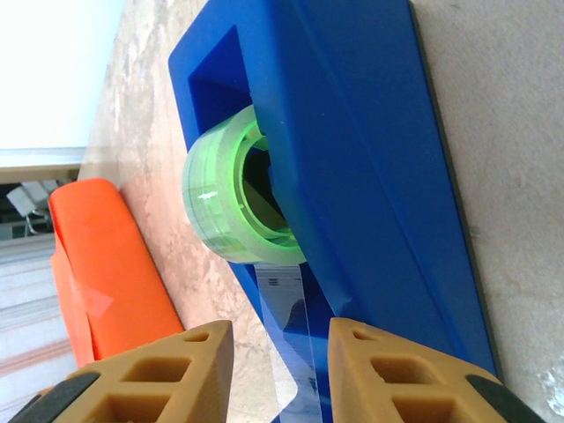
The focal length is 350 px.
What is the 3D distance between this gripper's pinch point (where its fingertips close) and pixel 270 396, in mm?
156

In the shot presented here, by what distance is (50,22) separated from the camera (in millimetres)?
374

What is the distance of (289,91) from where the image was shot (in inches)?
3.10

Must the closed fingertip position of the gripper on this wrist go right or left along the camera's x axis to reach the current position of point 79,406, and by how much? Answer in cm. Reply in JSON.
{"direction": "left", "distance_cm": 3.3}

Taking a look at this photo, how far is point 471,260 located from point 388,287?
0.042 m

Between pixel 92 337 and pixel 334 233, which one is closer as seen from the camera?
pixel 334 233

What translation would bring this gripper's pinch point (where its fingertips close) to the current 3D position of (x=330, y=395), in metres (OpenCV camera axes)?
(0.014, 0.021, 0.008)

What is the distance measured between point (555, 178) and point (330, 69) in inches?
2.78

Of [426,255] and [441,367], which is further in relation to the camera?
[426,255]

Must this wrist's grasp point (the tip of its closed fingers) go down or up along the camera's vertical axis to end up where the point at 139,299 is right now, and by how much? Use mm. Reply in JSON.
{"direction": "down", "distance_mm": 48}

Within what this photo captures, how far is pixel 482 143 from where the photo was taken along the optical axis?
109 millimetres

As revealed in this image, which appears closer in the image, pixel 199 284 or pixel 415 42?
pixel 415 42

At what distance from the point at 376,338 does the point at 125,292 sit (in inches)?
11.44

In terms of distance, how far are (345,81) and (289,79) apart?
0.69 inches

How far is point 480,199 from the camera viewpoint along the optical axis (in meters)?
0.112

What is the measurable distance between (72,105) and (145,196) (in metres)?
0.266

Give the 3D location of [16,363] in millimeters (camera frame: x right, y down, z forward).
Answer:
(-566, 331, 740)

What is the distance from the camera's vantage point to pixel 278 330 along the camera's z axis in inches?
4.45

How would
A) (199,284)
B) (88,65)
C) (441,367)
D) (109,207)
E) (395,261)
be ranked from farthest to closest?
(88,65)
(109,207)
(199,284)
(395,261)
(441,367)

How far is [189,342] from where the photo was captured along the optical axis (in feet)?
0.253

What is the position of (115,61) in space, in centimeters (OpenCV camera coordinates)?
(-17.5, -15.7, 36.5)

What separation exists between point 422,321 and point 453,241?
2.9 centimetres

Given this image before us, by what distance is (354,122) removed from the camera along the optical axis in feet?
0.291

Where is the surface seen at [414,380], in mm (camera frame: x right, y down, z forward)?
(28, 36, 72)

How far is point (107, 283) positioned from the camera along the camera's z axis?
1.027ft

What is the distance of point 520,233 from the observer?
0.105m

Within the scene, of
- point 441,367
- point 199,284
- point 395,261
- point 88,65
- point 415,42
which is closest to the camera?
point 441,367
